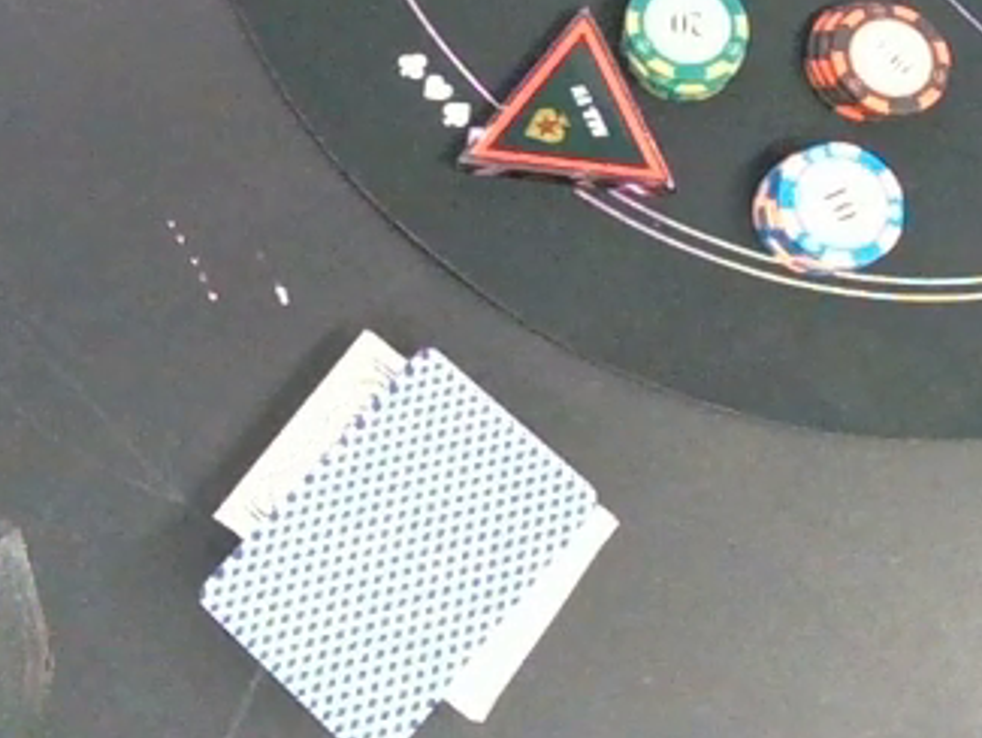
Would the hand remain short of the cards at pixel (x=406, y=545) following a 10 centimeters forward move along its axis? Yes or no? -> yes
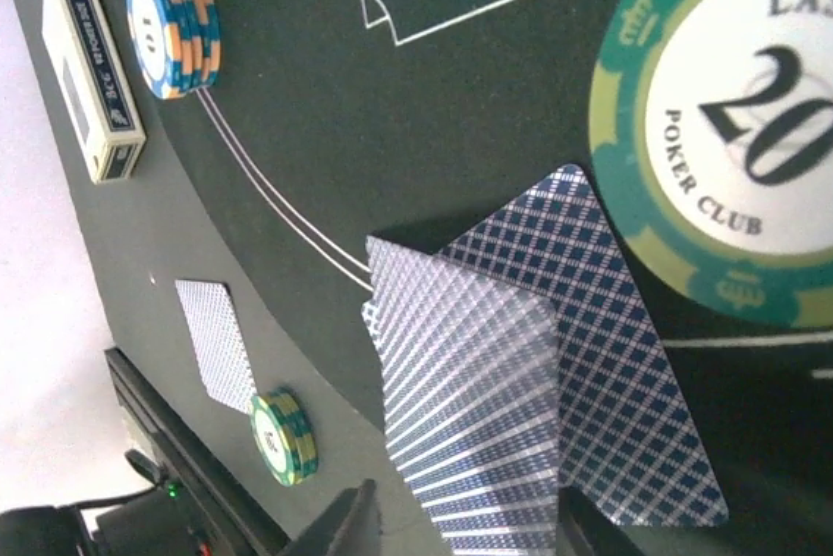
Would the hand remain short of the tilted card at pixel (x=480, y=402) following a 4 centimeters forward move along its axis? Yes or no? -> no
